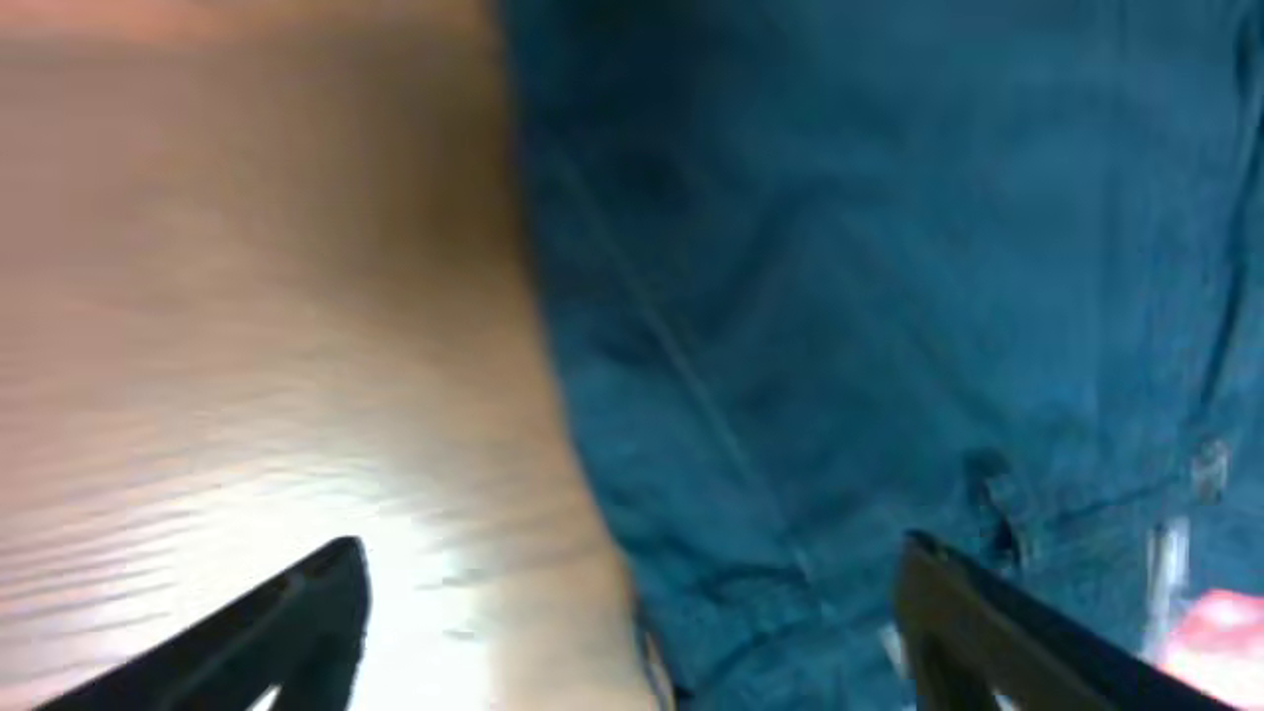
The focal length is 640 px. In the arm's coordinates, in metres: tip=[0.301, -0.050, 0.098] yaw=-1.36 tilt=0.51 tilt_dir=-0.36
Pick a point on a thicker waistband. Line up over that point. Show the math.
Thicker waistband: at (1087, 544)
Where the gripper would land: (526, 464)
Error right in the image ≈ 0.211 m
Error up in the image ≈ -0.038 m
Image right, in the arm's axes = (cos(yaw), sin(yaw)) = (cos(-1.36), sin(-1.36)) = (0.209, -0.978)
Image up, in the arm's axes = (-sin(yaw), cos(yaw)) = (0.978, 0.209)
Move = error right × image right + error up × image up = 0.211 × (0.209, -0.978) + (-0.038) × (0.978, 0.209) = (0.007, -0.214) m
Target = tip + move = (0.301, -0.050) + (0.007, -0.214) = (0.308, -0.264) m
Length of the move = √(0.007² + (-0.214)²) = 0.214 m
Lined up already (within 0.02 m)? 0.214 ≥ 0.02, so no
